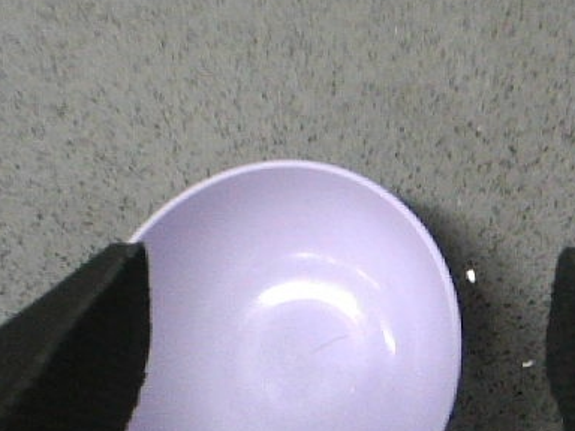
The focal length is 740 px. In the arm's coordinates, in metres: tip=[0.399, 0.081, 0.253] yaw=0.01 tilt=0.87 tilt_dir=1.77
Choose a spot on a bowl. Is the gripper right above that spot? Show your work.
Bowl: pixel (295, 379)
Spot straight below the gripper: (431, 398)
Error right in the picture ≈ -0.057 m
Error up in the picture ≈ 0.012 m
Picture right, in the arm's axes = (cos(yaw), sin(yaw)) = (cos(0.01), sin(0.01)) = (1.000, 0.010)
Picture up, in the arm's axes = (-sin(yaw), cos(yaw)) = (-0.010, 1.000)
Move = error right * picture right + error up * picture up = -0.057 * (1.000, 0.010) + 0.012 * (-0.010, 1.000) = (-0.057, 0.011) m
New position = tip + move = (0.399, 0.081) + (-0.057, 0.011) = (0.342, 0.092) m
Length of the move = sqrt((-0.057)^2 + 0.011^2) = 0.058 m
Lined up (within 0.02 m)? 0.058 >= 0.02, so no
